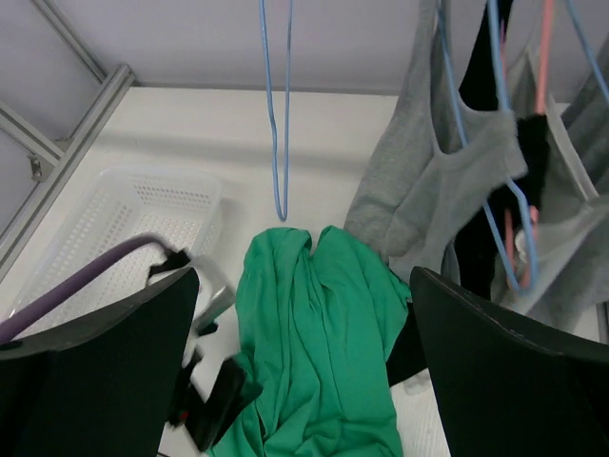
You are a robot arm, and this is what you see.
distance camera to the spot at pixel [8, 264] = 0.731 m
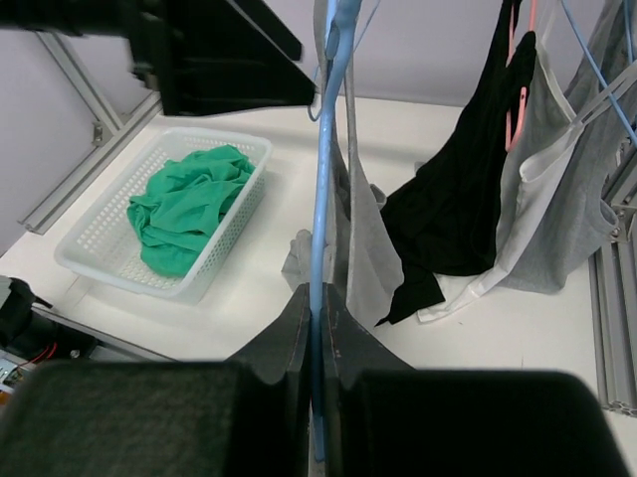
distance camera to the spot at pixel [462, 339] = 0.551 m
